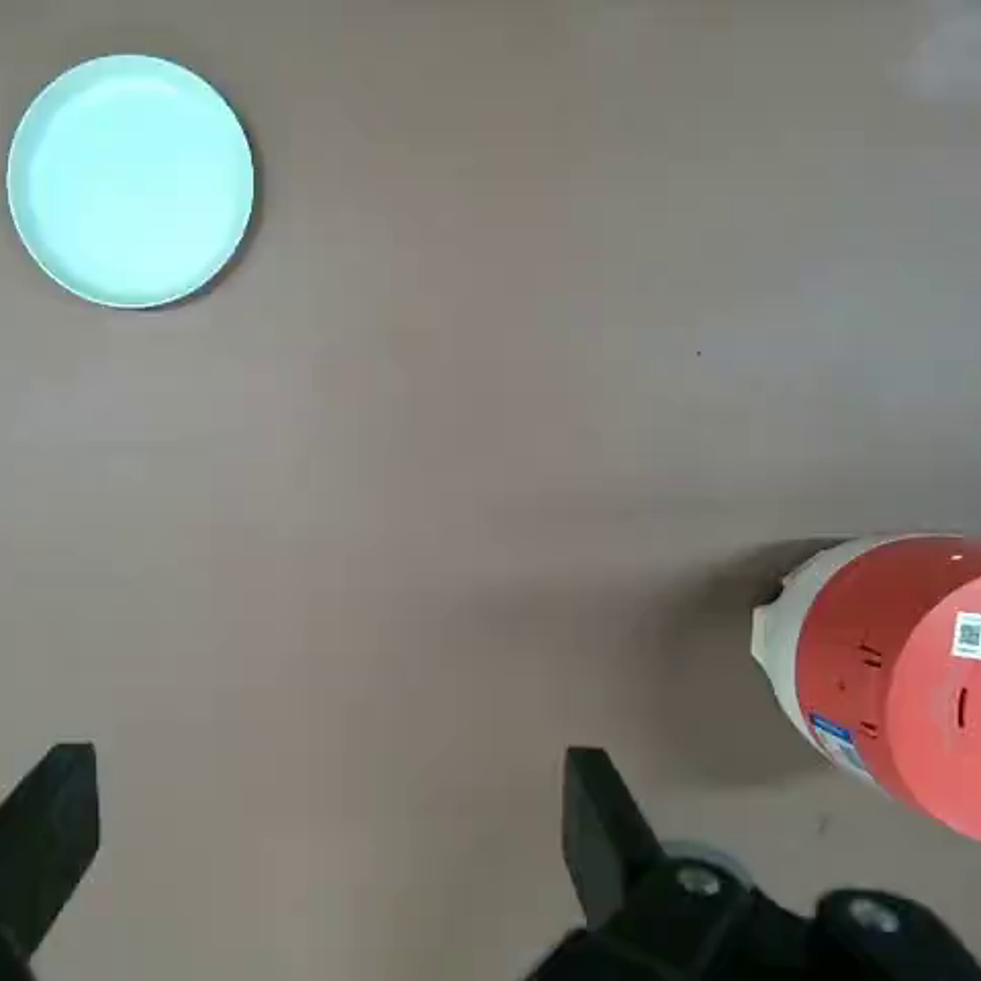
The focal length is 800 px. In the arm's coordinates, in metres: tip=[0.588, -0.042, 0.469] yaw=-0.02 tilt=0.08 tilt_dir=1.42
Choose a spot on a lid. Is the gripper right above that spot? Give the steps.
Lid: pixel (957, 695)
Where the gripper would land: (371, 539)
Error right in the image ≈ 0.335 m
Error up in the image ≈ -0.074 m
Image right, in the arm's axes = (cos(yaw), sin(yaw)) = (cos(-0.02), sin(-0.02)) = (1.000, -0.020)
Image up, in the arm's axes = (-sin(yaw), cos(yaw)) = (0.020, 1.000)
Move = error right * image right + error up * image up = 0.335 * (1.000, -0.020) + (-0.074) * (0.020, 1.000) = (0.334, -0.081) m
Target = tip + move = (0.588, -0.042) + (0.334, -0.081) = (0.922, -0.123) m
Distance to move = sqrt(0.334^2 + (-0.081)^2) = 0.344 m
Lined up (within 0.02 m)? 0.344 >= 0.02, so no
